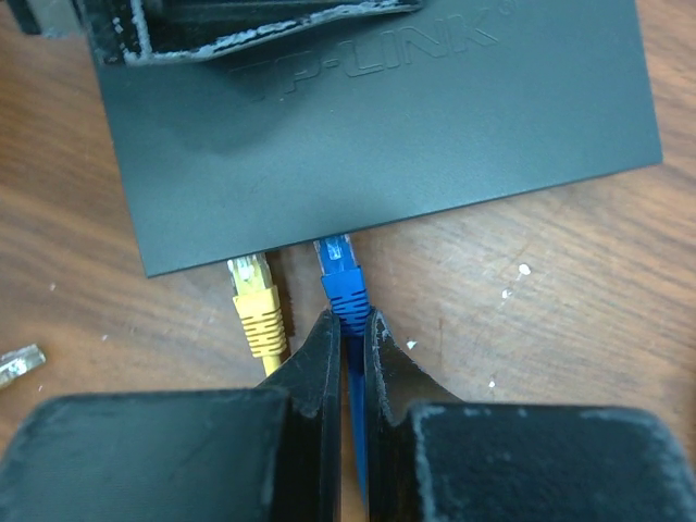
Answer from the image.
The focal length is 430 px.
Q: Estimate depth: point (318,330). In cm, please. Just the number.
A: 12
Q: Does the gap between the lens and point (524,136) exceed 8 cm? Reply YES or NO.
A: YES.
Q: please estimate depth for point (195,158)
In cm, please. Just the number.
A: 13
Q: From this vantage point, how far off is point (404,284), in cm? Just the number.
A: 15
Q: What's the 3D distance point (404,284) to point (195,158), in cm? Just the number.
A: 8
